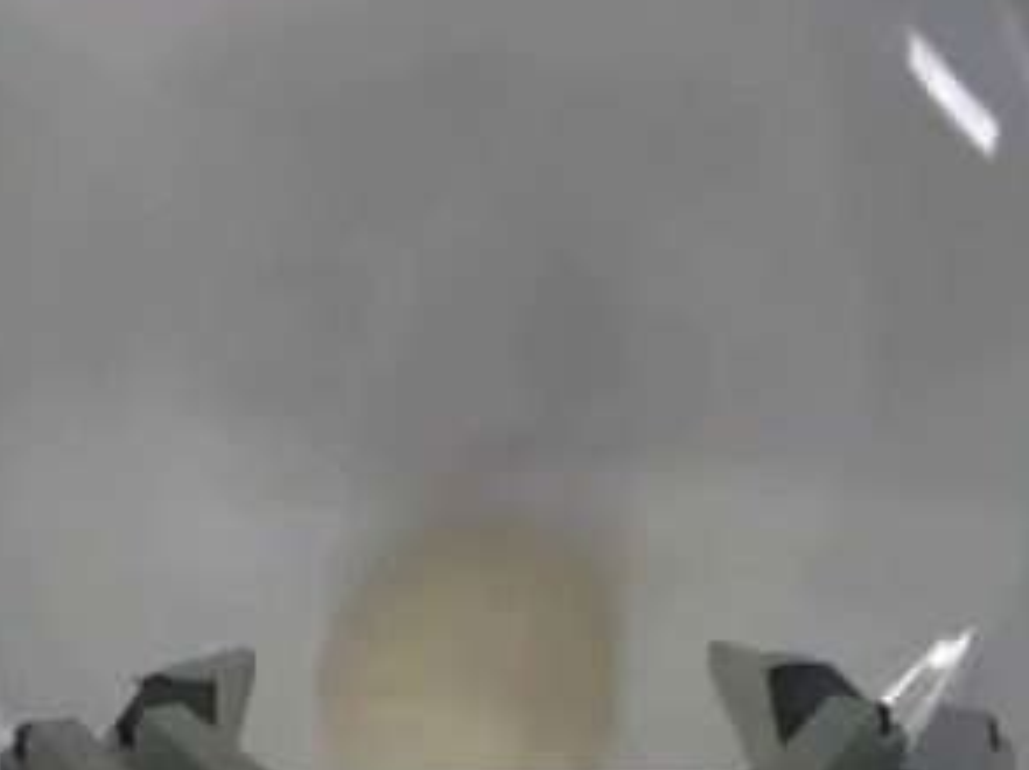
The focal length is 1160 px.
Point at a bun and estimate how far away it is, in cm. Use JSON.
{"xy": [467, 652], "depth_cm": 31.2}
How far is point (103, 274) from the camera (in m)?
0.288
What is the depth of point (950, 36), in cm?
31.7
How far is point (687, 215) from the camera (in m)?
0.312
